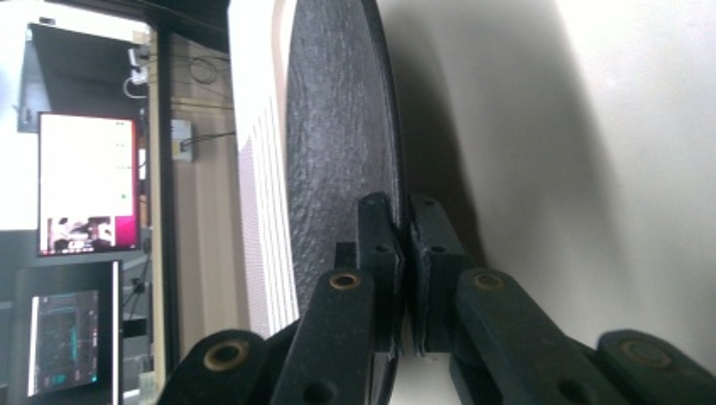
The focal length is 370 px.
Estimate how far from the lens the surface at [228, 286] is.
about 4.6 feet
Looking at this photo, what's the depth of the surface at [65, 205]?
about 5.0 feet
In this image, is the surface at [282, 91] over 0.7 feet away from the camera? (yes/no)
yes
What's the length of the vector from the surface at [80, 226] to the surface at [233, 193]?
about 2.2 feet
Would you say the surface at [26, 280] lies more than 4 feet from where the camera is? (yes/no)
yes
Depth to the surface at [233, 193], please.
about 5.0 feet
Depth of the surface at [80, 226] from the viewer?
about 5.0 feet
What's the depth of the surface at [183, 243] in this frame?
about 4.5 feet
